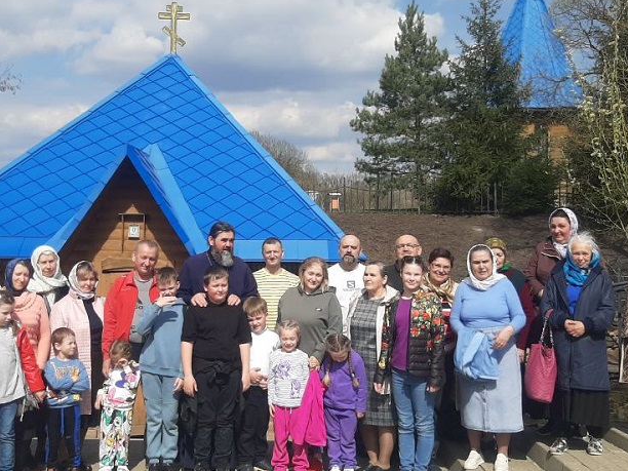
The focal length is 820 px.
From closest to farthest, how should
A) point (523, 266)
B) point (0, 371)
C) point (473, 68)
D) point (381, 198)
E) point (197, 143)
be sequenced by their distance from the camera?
1. point (0, 371)
2. point (197, 143)
3. point (523, 266)
4. point (473, 68)
5. point (381, 198)

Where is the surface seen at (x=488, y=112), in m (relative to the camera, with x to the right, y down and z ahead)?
(5.24, -3.71, 24.99)

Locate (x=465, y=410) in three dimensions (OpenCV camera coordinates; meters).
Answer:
(1.12, 1.30, 6.24)

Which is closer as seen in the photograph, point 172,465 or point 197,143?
point 172,465

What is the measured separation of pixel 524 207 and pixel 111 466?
66.6 feet

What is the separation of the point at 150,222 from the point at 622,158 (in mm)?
5613

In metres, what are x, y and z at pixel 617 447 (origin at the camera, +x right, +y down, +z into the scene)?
(2.32, 1.62, 6.52)

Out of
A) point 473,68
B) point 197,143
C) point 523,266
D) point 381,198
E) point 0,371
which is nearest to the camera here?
point 0,371

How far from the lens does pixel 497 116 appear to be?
25053 millimetres

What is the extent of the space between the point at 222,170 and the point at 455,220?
16549 millimetres

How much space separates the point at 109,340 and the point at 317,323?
1.64m

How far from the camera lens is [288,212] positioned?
946 cm

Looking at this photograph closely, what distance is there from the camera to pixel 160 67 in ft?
35.7

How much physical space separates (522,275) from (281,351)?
2.19m

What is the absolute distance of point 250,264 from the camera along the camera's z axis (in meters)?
8.93

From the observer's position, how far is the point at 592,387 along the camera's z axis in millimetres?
6081

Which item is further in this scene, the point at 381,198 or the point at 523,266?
the point at 381,198

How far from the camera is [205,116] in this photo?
10.5 metres

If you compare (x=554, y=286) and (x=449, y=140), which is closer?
(x=554, y=286)

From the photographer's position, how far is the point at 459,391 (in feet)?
20.8

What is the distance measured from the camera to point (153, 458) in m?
6.31

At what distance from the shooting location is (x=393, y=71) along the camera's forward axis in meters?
29.0

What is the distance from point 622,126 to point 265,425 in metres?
5.89
